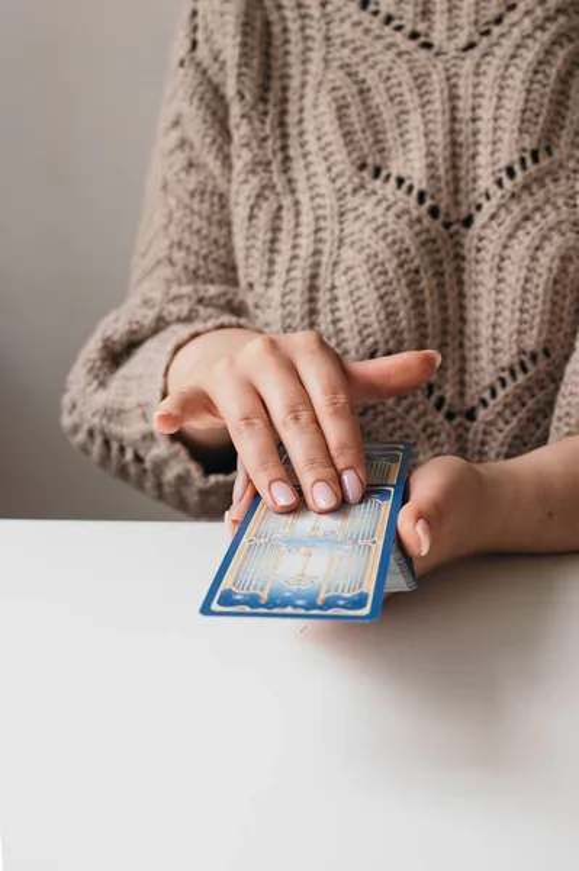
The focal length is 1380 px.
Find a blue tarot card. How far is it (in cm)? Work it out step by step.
Position in the image: (319, 553)
Edges: (202, 613), (401, 504)
Size in the image = √((401 − 202)² + (613 − 504)²) = 227 px
Actual size ≈ 9.2 cm
Depth = focal length × actual size / size in the image = 1380 × 9.2 / 227 = 55.9 cm
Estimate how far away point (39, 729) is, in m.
0.56
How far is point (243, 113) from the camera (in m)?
0.82
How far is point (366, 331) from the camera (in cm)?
80.8
